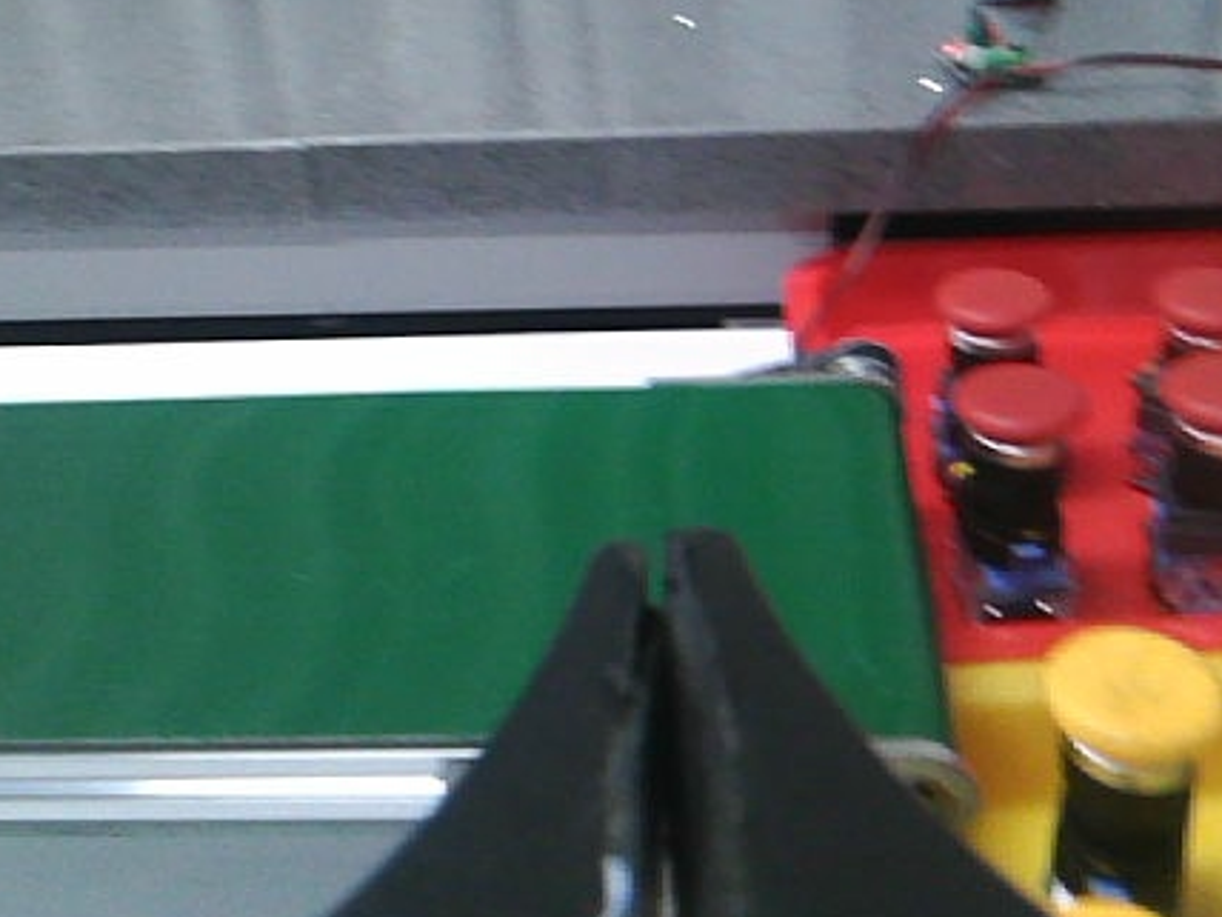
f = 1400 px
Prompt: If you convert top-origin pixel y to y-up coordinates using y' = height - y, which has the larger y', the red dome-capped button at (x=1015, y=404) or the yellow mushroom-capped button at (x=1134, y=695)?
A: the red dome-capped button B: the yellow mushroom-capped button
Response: A

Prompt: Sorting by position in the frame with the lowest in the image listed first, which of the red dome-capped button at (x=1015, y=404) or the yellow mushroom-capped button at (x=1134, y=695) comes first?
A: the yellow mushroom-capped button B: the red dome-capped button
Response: A

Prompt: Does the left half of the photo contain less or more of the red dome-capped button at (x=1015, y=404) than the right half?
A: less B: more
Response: A

